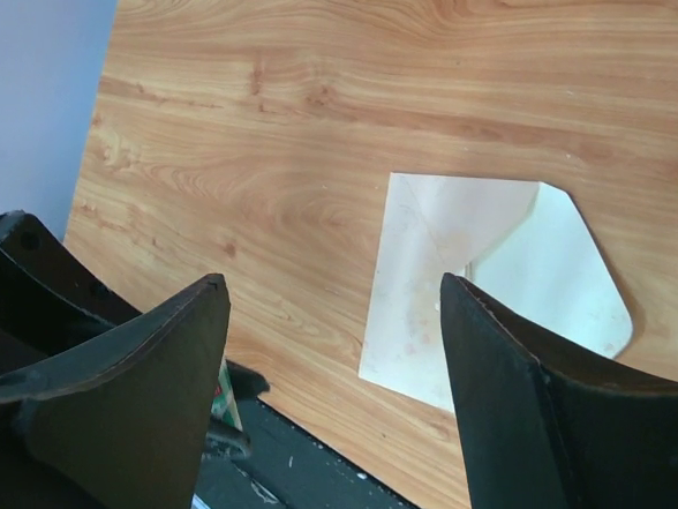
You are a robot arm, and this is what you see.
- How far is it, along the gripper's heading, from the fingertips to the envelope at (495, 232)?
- 12.8 centimetres
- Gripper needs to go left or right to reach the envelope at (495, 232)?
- Right
